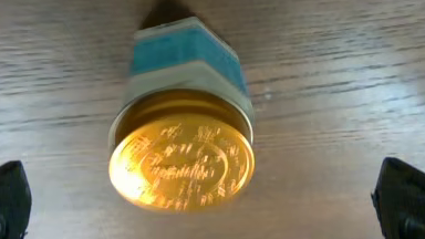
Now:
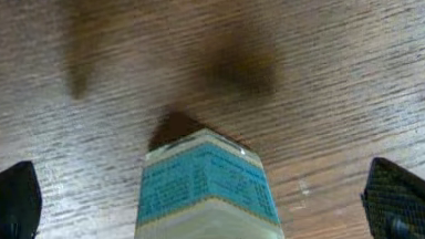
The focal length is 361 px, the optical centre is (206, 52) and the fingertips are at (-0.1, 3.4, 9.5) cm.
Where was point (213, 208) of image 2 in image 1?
[199, 67]
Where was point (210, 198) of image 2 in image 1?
[198, 60]
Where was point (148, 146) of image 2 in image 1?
[140, 26]
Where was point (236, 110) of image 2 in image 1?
[224, 5]
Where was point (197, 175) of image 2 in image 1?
[186, 45]
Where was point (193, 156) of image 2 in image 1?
[182, 33]
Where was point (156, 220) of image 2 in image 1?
[148, 72]
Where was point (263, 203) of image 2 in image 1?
[238, 80]
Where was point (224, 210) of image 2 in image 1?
[209, 71]
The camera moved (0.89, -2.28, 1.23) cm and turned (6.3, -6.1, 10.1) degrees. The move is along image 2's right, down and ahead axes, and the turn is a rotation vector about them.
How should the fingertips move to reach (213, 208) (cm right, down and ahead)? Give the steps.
In image 1: (199, 67)
Lens distortion: small
With the camera's turn undone = (199, 67) rotated by (-6.3, 6.1, -10.1) degrees = (244, 105)
Shift in y = 105 - 208 = -103 px
Pixels from centre = 105 - 52 = 53 px
Depth = (focal length * move down - pixels from centre * move ahead) / shift = (361 * (-2.28) - 53 * 1.23) / (-103) = (-823.08 - 65.19) / (-103) = -888.27 / (-103) = 8.6 cm
Right of the camera = (x - centre x) * depth / focal length = (213 - 206) * 8.6 / 361 = 0.2 cm
Down from the camera = (y - centre y) * depth / focal length = (208 - 52) * 8.6 / 361 = 3.7 cm
From the fingertips = (right, down, depth) - fingertips = (0.2, 3.7, 8.6) - (-0.1, 3.4, 9.5) = (0.3, 0.3, -0.9) cm
If I closed now, would that point be between the fingertips? yes
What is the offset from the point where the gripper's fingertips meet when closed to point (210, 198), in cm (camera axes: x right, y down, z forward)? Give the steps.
In image 1: (198, 60)
Lens distortion: small
With the camera's turn undone = (198, 60) rotated by (-6.3, 6.1, -10.1) degrees = (242, 98)
Shift in y = 98 - 198 = -100 px
Pixels from centre = 98 - 52 = 46 px
Depth = (focal length * move down - pixels from centre * move ahead) / shift = (361 * (-2.28) - 46 * 1.23) / (-100) = (-823.08 - 56.58) / (-100) = -879.66 / (-100) = 8.8 cm
Right of the camera = (x - centre x) * depth / focal length = (210 - 206) * 8.8 / 361 = 0.1 cm
Down from the camera = (y - centre y) * depth / focal length = (198 - 52) * 8.8 / 361 = 3.6 cm
From the fingertips = (right, down, depth) - fingertips = (0.1, 3.6, 8.8) - (-0.1, 3.4, 9.5) = (0.2, 0.2, -0.7) cm
If I closed now, would that point be between the fingertips? yes
